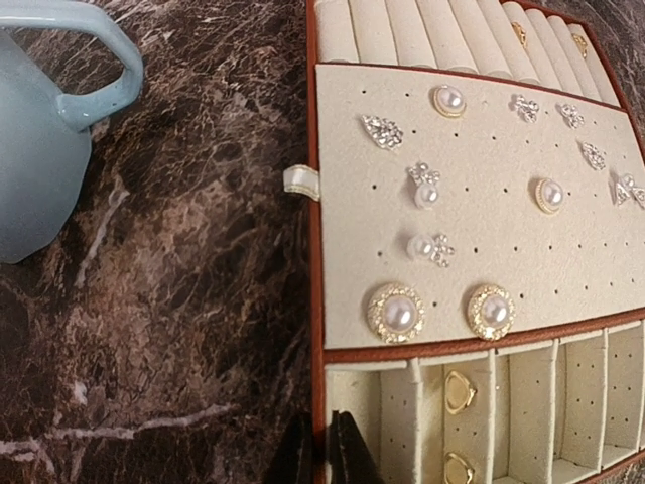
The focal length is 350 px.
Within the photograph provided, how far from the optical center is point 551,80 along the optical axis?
110 millimetres

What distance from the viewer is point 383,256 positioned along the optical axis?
0.090 metres

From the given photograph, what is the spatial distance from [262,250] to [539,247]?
90 mm

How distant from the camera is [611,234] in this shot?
9.4 centimetres

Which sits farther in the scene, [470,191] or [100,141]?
[100,141]

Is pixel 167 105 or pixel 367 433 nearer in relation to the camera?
pixel 367 433

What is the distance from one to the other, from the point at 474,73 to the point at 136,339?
0.509 feet

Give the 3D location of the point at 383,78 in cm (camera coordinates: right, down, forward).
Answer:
(2.3, -5.4, 10.3)

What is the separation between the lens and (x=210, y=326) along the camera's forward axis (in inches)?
4.28

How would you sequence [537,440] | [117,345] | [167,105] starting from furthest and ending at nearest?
1. [167,105]
2. [117,345]
3. [537,440]

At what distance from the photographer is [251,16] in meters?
0.140

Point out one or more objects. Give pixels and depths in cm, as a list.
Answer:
- mug [31, 171]: 9.0 cm
- jewelry [398, 314]: 8.6 cm
- perforated panel [503, 257]: 9.1 cm
- tray [313, 272]: 9.0 cm

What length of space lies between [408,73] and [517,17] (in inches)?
3.22

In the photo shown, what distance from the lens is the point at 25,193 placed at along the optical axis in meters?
0.091

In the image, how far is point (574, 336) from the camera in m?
0.088

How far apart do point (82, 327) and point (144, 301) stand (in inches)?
1.17

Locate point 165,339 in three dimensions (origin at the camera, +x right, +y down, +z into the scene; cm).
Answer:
(-5.0, 3.2, 10.7)

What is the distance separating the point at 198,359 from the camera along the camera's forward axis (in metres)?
0.106
